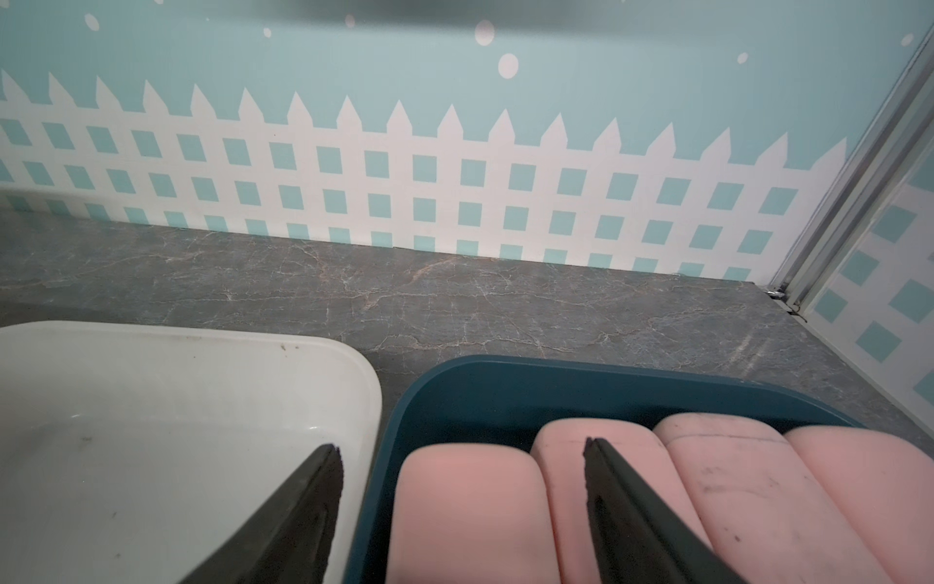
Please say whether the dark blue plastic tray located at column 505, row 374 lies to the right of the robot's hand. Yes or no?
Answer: yes
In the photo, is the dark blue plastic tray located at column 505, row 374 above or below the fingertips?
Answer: above
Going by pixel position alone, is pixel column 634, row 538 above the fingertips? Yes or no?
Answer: no
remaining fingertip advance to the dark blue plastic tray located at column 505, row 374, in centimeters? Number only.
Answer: 8.4
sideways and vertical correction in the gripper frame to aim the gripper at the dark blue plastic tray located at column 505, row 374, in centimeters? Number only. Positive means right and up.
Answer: [2.5, -4.0]
